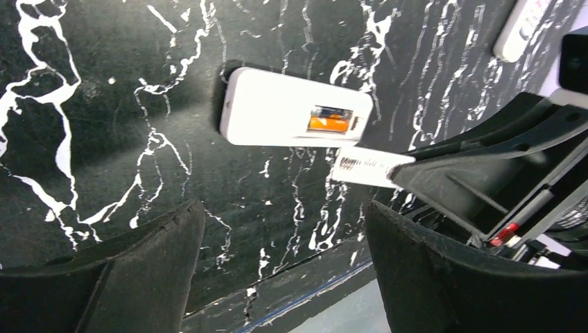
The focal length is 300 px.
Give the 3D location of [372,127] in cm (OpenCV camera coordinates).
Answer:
(8.4, -4.2, 30.1)

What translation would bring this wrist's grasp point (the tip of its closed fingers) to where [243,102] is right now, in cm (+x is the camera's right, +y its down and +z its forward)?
(-2.5, -5.9, 3.5)

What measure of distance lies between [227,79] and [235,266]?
0.558ft

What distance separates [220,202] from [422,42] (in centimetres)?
24.0

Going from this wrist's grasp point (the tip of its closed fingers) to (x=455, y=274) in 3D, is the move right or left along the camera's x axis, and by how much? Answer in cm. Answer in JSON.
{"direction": "right", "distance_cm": 4.1}

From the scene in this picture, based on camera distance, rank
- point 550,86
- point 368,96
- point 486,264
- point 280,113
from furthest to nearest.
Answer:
point 550,86
point 368,96
point 280,113
point 486,264

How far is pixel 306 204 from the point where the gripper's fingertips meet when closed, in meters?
0.148

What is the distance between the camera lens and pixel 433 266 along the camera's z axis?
0.079 metres

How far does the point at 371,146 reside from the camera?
315 mm

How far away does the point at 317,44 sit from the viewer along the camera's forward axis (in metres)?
0.217

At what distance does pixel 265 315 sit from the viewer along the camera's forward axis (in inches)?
13.62

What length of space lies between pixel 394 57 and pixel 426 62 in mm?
55

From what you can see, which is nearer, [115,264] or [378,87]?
[115,264]

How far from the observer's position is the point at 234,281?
285 millimetres

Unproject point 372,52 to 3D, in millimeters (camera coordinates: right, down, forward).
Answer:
(71, -99, 254)

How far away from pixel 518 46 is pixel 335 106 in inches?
12.52

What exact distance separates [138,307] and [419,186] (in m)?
0.178

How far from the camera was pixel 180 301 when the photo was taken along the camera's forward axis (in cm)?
11.7

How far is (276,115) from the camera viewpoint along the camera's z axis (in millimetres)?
201

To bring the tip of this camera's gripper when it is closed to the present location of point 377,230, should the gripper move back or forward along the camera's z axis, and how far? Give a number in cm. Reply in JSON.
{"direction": "back", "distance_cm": 2.2}

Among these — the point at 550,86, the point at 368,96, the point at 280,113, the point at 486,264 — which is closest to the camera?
the point at 486,264

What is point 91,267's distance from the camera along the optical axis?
6.8 centimetres

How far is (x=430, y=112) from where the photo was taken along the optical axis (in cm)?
35.5

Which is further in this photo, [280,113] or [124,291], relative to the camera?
[280,113]

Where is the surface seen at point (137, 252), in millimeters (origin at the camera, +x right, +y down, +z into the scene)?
(-43, 23, 84)

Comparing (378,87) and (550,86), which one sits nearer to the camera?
(378,87)

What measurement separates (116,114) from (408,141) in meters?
0.307
